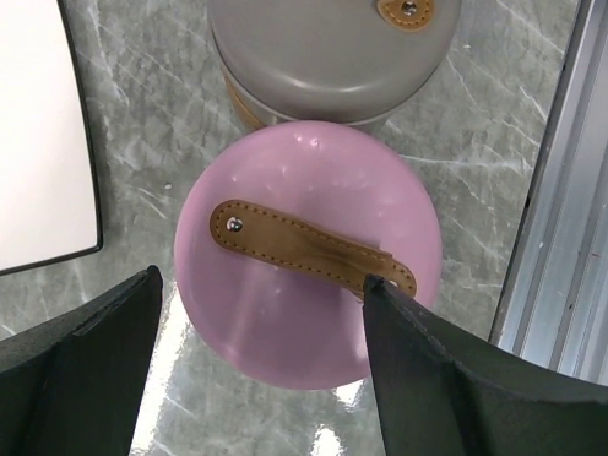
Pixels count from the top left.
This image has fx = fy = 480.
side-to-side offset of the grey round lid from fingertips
1.4 centimeters to the right
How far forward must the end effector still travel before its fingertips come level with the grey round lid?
9.6 centimeters
